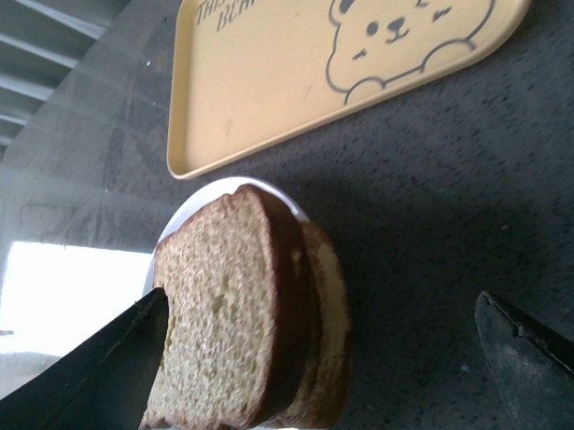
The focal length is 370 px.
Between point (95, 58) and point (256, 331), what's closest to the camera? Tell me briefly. Should be point (256, 331).
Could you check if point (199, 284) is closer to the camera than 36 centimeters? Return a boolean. true
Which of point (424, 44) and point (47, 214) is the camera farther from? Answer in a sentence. My answer is point (47, 214).
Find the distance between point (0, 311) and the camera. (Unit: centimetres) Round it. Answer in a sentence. Point (0, 311) sits about 77 centimeters away.
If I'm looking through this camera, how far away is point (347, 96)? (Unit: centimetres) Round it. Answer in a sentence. I'd say 24 centimeters.
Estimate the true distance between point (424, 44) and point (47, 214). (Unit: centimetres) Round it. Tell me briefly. Around 69 centimeters, point to point.
